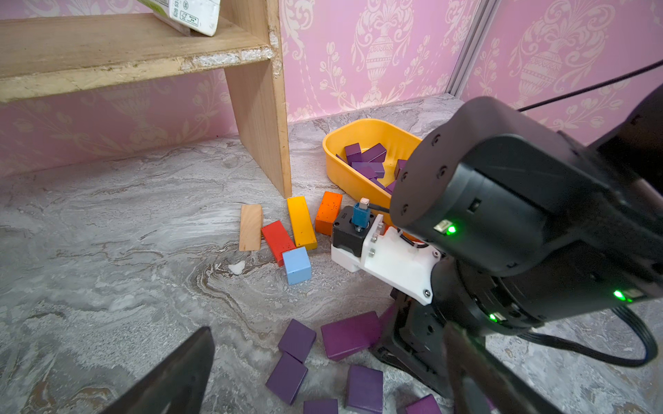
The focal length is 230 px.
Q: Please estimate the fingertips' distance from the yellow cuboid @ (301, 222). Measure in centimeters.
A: About 25.7 cm.
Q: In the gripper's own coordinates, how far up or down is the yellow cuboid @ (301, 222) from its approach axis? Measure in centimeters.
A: 9.3 cm down.
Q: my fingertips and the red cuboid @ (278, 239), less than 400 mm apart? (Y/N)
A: Y.
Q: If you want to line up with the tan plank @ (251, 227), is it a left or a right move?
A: Left.
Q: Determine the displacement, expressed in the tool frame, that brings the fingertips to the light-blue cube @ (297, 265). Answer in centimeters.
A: 3.9 cm left / 10.4 cm down / 16.0 cm forward.
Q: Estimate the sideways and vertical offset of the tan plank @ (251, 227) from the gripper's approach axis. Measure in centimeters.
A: 11.3 cm left / 9.4 cm down.
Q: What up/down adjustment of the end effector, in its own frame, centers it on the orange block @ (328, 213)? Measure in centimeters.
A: 7.9 cm down.
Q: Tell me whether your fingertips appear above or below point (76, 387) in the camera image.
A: Above.
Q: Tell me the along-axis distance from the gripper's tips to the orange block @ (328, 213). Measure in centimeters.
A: About 23.8 cm.
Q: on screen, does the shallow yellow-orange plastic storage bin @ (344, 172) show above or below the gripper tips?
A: Above.
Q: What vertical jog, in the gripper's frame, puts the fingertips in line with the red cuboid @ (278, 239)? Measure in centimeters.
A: 10.2 cm down.
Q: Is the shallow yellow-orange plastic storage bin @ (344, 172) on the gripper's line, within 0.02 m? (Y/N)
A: N.
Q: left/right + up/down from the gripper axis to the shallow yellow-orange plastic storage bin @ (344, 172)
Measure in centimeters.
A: 2.5 cm right / 3.9 cm down.
